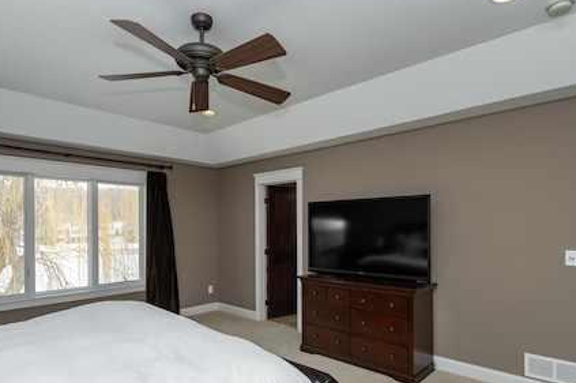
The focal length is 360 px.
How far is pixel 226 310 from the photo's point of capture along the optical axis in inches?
220

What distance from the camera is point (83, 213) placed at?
441 centimetres

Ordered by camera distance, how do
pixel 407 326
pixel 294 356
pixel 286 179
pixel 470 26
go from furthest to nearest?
pixel 286 179 > pixel 294 356 > pixel 407 326 > pixel 470 26

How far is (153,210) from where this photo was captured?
4.90 m

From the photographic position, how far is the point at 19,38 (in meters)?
2.57

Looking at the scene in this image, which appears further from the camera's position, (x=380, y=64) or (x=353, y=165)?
(x=353, y=165)

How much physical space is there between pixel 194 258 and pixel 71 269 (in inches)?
68.9

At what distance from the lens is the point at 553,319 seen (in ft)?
9.69

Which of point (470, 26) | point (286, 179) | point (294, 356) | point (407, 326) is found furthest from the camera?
point (286, 179)

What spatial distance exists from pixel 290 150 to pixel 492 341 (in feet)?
9.67

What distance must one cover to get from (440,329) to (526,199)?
55.1 inches

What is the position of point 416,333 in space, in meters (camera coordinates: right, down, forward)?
(1.14, 1.28, 3.18)

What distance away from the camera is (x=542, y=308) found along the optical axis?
3.01 meters

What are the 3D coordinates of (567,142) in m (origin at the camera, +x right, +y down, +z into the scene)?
(2.16, -0.36, 3.02)

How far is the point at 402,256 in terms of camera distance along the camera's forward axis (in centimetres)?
357

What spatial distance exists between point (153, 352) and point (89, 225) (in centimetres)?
338

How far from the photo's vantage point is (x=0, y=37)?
2538 mm

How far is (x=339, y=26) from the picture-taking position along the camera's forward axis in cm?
261

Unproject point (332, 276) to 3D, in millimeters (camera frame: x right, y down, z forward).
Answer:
(496, 974, 4027)

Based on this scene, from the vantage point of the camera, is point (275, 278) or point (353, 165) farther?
point (275, 278)

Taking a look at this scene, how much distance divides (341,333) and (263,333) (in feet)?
4.43

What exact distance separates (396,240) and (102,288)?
3.66 metres

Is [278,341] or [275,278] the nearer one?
[278,341]
